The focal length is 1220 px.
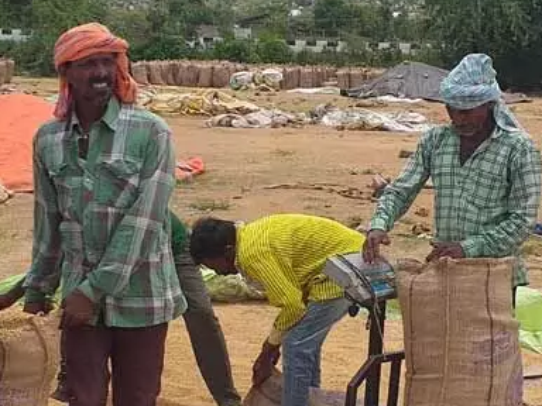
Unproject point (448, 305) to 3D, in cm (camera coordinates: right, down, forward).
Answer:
(56, 32, 381)

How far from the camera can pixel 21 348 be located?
3268mm

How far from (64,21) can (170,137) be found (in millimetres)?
36033

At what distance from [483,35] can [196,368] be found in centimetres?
2563

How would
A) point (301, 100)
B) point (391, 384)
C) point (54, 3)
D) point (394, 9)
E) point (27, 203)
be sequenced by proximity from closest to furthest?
point (391, 384) < point (27, 203) < point (301, 100) < point (54, 3) < point (394, 9)

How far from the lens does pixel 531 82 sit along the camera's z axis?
3071 cm

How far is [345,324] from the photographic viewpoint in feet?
24.0

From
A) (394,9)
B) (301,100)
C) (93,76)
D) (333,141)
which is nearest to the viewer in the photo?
(93,76)

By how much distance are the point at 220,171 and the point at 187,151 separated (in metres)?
2.34

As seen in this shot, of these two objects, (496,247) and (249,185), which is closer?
(496,247)

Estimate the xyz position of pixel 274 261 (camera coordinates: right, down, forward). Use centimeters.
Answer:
(1, 22, 458)

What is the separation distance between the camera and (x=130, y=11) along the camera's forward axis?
4221 centimetres

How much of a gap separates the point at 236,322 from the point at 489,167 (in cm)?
336

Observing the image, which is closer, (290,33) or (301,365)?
(301,365)

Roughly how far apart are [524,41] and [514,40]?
0.86 feet

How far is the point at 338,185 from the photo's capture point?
44.0ft

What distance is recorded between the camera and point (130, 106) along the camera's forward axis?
3636 millimetres

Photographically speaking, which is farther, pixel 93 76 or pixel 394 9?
pixel 394 9

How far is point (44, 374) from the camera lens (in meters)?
3.34

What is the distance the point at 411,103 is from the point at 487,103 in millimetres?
21538

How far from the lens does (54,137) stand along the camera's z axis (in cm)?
360

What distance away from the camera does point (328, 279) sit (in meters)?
4.57

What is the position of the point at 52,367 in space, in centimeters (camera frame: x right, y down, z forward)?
(-60, 45, 336)
